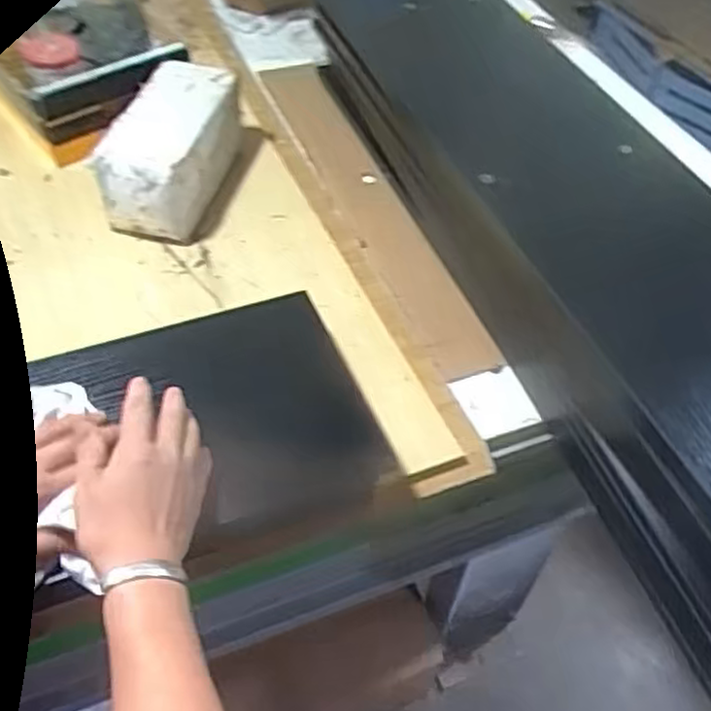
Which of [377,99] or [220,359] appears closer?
[220,359]

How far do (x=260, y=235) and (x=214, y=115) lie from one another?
0.16 m

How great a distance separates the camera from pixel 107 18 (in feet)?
3.65

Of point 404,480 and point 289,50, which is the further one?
point 289,50

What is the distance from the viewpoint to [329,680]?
120.2cm

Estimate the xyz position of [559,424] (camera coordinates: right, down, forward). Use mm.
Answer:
(204, 69, 746)

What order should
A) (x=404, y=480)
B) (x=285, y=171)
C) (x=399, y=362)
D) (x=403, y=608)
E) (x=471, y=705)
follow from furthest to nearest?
1. (x=471, y=705)
2. (x=403, y=608)
3. (x=285, y=171)
4. (x=399, y=362)
5. (x=404, y=480)

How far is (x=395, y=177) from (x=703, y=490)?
2.171 ft

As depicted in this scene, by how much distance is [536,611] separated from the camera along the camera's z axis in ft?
5.23

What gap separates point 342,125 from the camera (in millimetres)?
1164

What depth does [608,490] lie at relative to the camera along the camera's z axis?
0.66 meters

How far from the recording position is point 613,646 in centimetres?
154.7

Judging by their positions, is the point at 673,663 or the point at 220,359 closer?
the point at 220,359

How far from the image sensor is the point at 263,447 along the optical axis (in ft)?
2.21

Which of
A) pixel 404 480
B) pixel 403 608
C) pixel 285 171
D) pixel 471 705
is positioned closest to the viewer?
pixel 404 480

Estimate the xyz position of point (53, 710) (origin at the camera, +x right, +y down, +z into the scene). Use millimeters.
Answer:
(-318, 375, 789)

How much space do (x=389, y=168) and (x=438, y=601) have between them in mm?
758

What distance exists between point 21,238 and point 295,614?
55.5 cm

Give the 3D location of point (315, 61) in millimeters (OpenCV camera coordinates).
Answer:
(-69, -505, 1285)

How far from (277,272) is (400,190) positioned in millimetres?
248

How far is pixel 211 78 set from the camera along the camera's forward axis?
3.216 ft

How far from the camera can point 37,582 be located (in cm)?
54.7

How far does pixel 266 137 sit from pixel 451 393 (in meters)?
0.56
